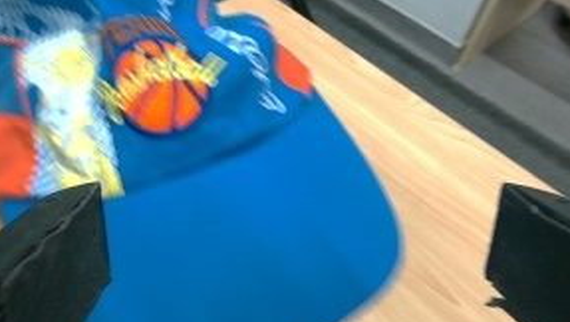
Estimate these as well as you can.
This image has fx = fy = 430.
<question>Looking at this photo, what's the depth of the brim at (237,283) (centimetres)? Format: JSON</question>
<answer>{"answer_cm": 13.4}</answer>
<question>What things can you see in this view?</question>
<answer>A blue cap with a basketball design, a light wooden surface, and two dark gripper fingers.</answer>
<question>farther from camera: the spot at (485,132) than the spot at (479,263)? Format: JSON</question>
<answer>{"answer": true}</answer>
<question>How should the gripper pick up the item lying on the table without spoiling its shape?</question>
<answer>Grip it gently, without bending it</answer>
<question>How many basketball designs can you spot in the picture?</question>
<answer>One</answer>
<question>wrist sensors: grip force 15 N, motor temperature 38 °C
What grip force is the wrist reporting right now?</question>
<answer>15 N</answer>
